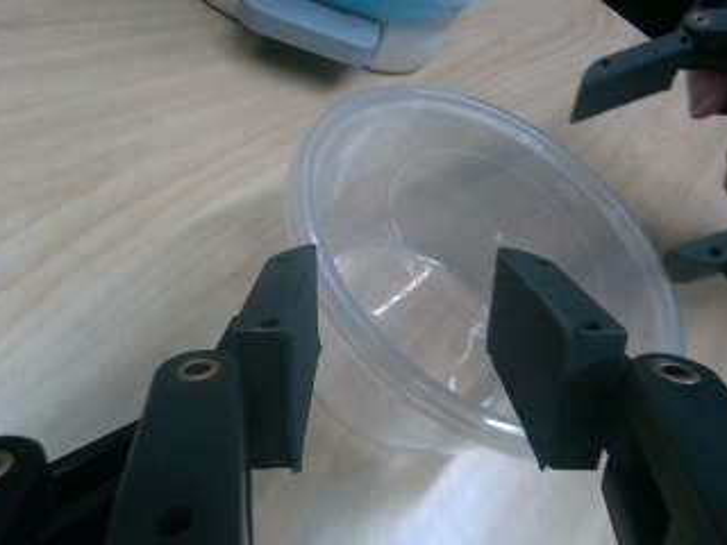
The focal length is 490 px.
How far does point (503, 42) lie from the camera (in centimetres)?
36.7

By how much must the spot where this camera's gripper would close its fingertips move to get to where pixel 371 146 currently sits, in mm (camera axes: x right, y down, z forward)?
(-7, -48, 50)

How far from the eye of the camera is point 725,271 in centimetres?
15.7

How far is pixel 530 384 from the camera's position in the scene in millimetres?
86

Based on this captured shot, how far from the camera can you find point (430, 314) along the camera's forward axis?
0.615 ft

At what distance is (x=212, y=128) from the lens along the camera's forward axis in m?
0.21

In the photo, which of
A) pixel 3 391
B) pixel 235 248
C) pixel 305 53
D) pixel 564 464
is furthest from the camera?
pixel 305 53

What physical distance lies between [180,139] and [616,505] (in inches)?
7.65

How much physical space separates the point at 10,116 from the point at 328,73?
0.15 meters

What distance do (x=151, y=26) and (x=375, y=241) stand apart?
158mm

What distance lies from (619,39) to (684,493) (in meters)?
0.52

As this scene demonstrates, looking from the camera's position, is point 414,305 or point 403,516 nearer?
point 403,516

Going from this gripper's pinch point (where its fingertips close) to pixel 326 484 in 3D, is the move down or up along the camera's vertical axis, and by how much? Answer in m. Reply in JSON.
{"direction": "down", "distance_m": 0.057}

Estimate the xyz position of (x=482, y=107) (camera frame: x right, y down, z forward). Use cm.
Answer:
(4.1, -5.7, 17.0)

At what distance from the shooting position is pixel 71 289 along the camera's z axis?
0.15 metres

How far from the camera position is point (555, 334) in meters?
0.08

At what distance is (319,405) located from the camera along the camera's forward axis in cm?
16.1

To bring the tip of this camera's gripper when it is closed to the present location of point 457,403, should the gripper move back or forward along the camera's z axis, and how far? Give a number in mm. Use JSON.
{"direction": "back", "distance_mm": 19}

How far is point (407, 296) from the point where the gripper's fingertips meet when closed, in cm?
7.5

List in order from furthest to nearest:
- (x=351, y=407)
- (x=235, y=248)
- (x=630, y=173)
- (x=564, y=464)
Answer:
(x=630, y=173), (x=235, y=248), (x=351, y=407), (x=564, y=464)

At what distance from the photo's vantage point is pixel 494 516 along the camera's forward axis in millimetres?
161

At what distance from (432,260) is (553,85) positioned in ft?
0.77

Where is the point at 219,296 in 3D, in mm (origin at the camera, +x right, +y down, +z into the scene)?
(-50, 8, 169)

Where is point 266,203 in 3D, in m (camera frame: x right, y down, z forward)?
(-0.039, -0.028, 0.200)

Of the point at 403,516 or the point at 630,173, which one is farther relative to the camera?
the point at 630,173

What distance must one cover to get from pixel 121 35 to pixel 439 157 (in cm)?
16.2

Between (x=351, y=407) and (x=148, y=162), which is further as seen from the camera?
(x=148, y=162)
